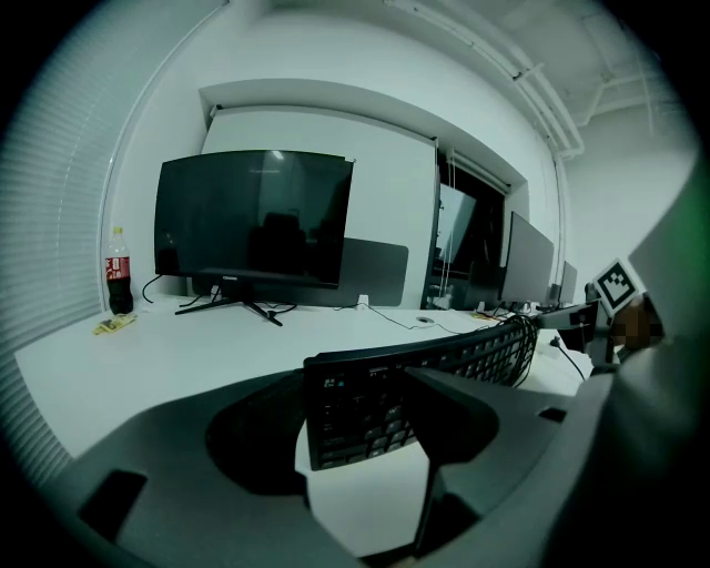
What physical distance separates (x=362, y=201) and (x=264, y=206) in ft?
1.639

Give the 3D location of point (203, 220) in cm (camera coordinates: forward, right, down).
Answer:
(36.1, -42.6, -18.6)

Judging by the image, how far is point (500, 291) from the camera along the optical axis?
0.551 m

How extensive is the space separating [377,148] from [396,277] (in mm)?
691

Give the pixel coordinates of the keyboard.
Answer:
(445, 365)

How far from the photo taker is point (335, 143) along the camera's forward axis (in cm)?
67.4

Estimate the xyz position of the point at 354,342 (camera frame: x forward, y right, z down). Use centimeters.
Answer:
(37.7, 0.1, 13.1)

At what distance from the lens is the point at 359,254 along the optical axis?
57.9 cm

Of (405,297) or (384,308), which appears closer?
(384,308)

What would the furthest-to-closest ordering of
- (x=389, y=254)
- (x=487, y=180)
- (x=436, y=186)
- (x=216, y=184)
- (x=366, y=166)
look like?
(x=487, y=180) > (x=436, y=186) > (x=366, y=166) > (x=389, y=254) > (x=216, y=184)

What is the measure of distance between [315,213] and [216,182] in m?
0.303

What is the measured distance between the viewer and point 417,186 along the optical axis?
80.2 centimetres

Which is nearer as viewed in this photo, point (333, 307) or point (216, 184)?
point (216, 184)

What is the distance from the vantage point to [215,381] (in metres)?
0.187

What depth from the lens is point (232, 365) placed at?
0.230m

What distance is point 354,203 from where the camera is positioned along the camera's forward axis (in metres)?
0.749

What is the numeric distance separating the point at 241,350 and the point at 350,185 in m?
0.467

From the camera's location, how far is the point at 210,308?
1.398 feet
